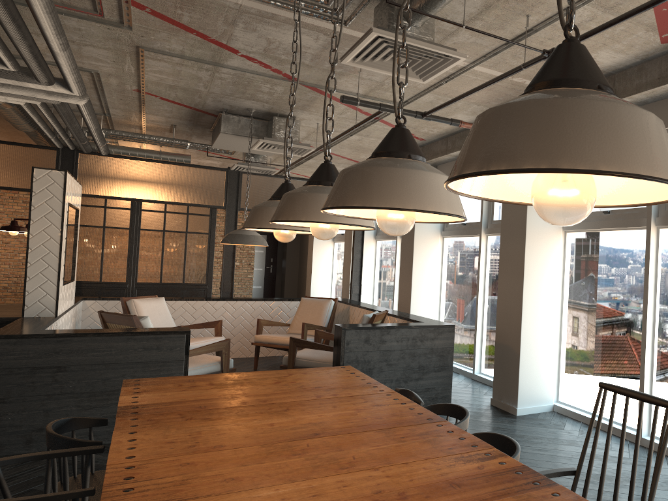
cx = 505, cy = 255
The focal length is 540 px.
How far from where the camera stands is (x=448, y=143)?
7068 mm

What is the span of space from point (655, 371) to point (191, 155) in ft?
28.1

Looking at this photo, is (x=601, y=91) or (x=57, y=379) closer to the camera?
(x=601, y=91)

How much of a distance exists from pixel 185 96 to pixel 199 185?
100 inches

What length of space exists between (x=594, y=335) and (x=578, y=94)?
4697 mm

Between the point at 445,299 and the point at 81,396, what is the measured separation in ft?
14.9

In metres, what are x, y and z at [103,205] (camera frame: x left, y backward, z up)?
(6.08, -8.19, 0.77)

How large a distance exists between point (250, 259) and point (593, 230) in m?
10.1

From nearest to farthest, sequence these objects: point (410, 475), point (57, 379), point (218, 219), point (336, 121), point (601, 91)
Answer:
point (601, 91) < point (410, 475) < point (57, 379) < point (336, 121) < point (218, 219)

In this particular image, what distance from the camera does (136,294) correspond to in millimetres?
8422

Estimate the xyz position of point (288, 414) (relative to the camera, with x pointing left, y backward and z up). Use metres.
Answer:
(0.90, -2.25, -0.66)

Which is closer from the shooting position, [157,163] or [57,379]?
[57,379]

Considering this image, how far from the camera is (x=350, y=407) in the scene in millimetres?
2402

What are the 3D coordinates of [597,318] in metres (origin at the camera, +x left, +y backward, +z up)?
(-0.88, -5.21, -0.60)

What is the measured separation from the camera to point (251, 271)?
12734mm

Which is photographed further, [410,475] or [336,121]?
[336,121]

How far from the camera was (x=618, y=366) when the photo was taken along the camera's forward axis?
495 cm

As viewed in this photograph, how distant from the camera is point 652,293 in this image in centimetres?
461

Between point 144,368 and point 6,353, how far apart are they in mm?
806

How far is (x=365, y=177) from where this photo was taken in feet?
4.04

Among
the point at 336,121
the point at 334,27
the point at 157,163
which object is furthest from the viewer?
the point at 157,163

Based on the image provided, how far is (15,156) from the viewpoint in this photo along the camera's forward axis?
686cm

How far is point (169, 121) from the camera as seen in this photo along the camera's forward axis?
693cm
